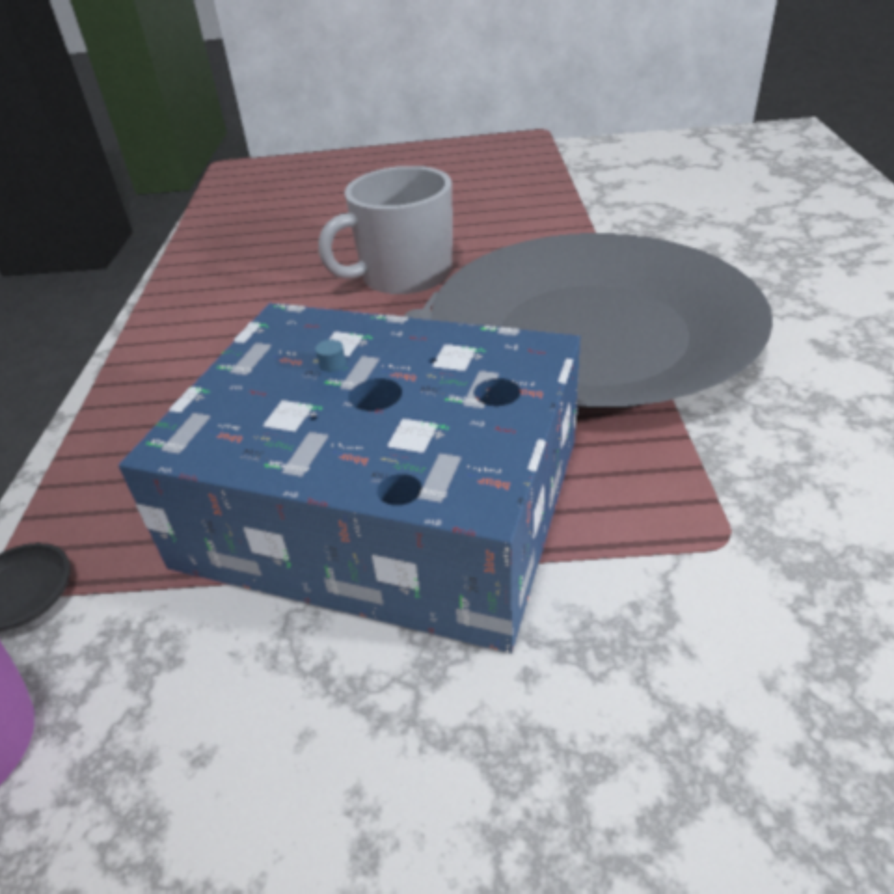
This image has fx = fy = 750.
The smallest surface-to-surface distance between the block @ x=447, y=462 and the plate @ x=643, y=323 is 0.004 m.
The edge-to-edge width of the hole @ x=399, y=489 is 0.019 m.
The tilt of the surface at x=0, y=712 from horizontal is 86°.
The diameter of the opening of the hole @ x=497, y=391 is 0.023 m.
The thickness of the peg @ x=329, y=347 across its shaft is 0.015 m.
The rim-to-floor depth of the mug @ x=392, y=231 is 0.064 m.
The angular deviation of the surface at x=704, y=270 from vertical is 62°.
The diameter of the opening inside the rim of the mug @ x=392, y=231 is 0.073 m.
